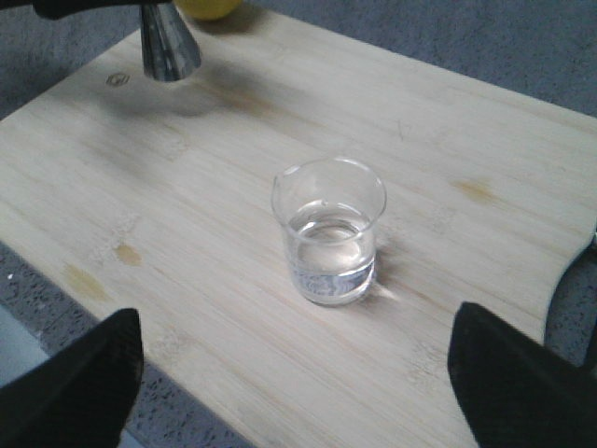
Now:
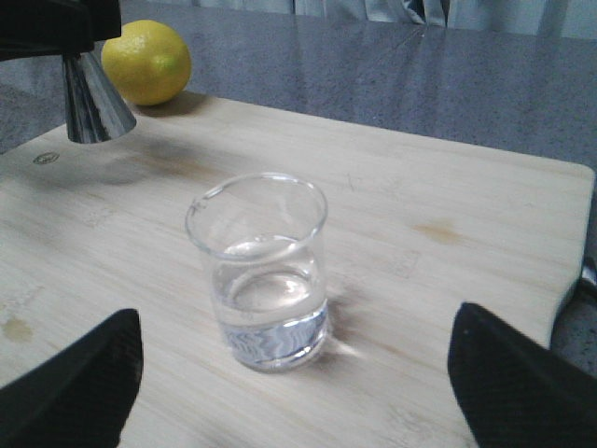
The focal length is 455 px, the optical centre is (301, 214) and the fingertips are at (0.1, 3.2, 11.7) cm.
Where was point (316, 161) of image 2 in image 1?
[369, 102]
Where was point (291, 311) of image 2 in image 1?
[347, 265]
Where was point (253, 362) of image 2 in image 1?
[313, 297]
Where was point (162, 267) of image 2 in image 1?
[235, 206]
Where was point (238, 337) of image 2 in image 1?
[303, 278]
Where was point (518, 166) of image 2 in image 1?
[561, 124]
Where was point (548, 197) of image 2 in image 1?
[581, 161]
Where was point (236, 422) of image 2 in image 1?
[302, 342]
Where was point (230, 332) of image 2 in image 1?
[297, 273]
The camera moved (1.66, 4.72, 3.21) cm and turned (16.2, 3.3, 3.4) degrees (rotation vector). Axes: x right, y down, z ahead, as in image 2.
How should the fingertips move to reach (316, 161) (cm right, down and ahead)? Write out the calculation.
In image 1: (369, 102)
Lens distortion: small
Corrected for the turn = (369, 102) rotated by (-16.2, -3.3, -3.4) degrees = (338, 230)
Shift in y = 230 - 161 = 69 px
Pixels from centre = 230 - 214 = 16 px
Depth = (focal length · move down - pixels from centre · move ahead) / shift = (455 · 4.72 - 16 · 3.21) / 69 = (2147.6 - 51.36) / 69 = 2096.24 / 69 = 30.4 cm
Right of the camera = (x - centre x) · depth / focal length = (316 - 301) · 30.4 / 455 = 1.0 cm
Down from the camera = (y - centre y) · depth / focal length = (161 - 214) · 30.4 / 455 = -3.5 cm
From the fingertips = (right, down, depth) - fingertips = (1.0, -3.5, 30.4) - (0.1, 3.2, 11.7) = (0.9, -6.7, 18.7) cm
Between the fingers? no
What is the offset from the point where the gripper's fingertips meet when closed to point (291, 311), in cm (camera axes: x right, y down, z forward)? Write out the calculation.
In image 1: (347, 265)
Lens distortion: small
Corrected for the turn = (347, 265) rotated by (-16.2, -3.3, -3.4) degrees = (330, 400)
Shift in y = 400 - 311 = 89 px
Pixels from centre = 400 - 214 = 186 px
Depth = (focal length · move down - pixels from centre · move ahead) / shift = (455 · 4.72 - 186 · 3.21) / 89 = (2147.6 - 597.06) / 89 = 1550.54 / 89 = 17.4 cm
Right of the camera = (x - centre x) · depth / focal length = (291 - 301) · 17.4 / 455 = -0.4 cm
Down from the camera = (y - centre y) · depth / focal length = (311 - 214) · 17.4 / 455 = 3.7 cm
From the fingertips = (right, down, depth) - fingertips = (-0.4, 3.7, 17.4) - (0.1, 3.2, 11.7) = (-0.5, 0.5, 5.7) cm
Between the fingers? no
